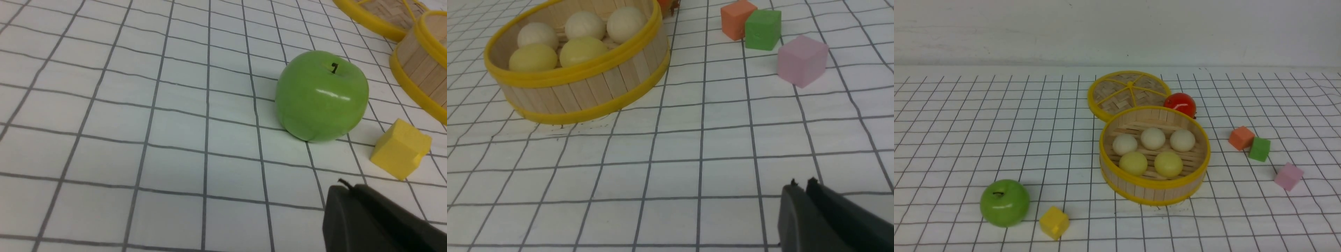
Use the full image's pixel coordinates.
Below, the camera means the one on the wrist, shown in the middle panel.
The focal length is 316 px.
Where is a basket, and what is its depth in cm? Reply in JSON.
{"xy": [586, 89], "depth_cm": 33.1}
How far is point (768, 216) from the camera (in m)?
0.237
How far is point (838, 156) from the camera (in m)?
0.261
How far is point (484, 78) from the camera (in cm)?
47.5
